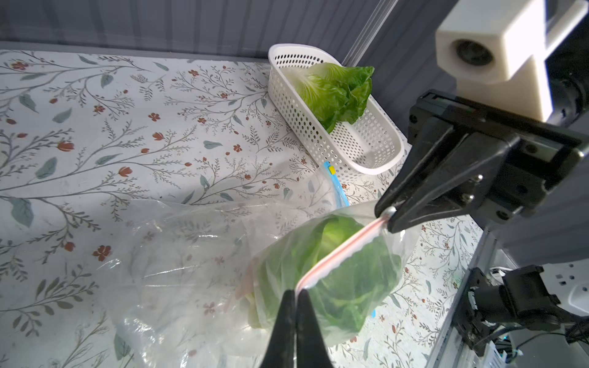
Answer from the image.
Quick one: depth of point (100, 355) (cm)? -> Depth: 20.0 cm.
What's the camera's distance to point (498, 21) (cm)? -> That's 8.0 cm.
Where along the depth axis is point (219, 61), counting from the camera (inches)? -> 19.2 in or so.
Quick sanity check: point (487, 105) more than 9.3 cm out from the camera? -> Yes.
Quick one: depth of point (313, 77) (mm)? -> That's 450 mm.
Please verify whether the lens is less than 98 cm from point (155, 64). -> Yes.
